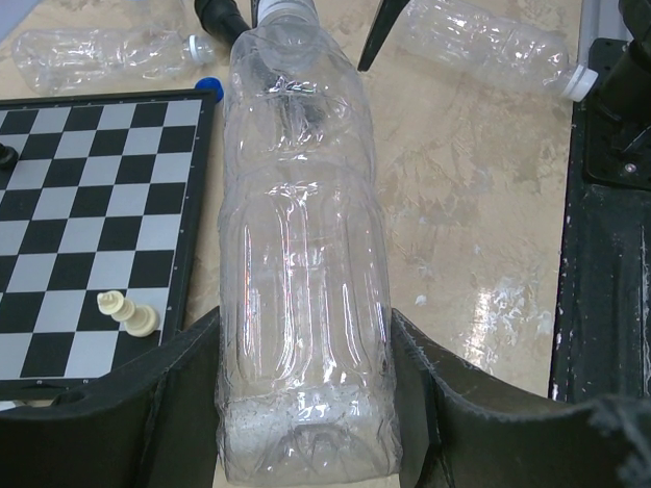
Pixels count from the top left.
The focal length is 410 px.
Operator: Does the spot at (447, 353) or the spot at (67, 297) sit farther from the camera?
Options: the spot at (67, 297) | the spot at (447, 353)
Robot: the spot at (67, 297)
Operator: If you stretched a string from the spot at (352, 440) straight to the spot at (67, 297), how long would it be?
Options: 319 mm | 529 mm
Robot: 319 mm
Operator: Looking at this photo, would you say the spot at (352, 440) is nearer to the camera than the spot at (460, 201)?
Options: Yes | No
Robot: Yes
